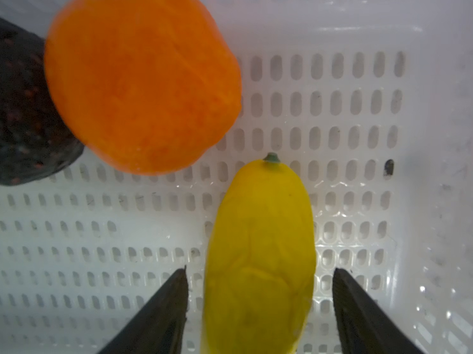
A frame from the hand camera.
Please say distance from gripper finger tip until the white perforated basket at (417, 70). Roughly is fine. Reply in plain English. Approximately 12 cm.
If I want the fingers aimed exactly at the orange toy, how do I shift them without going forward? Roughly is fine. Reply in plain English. Shift it 3 cm left and 8 cm up.
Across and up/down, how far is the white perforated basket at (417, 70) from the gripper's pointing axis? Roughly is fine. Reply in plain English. It's 7 cm right and 8 cm up.
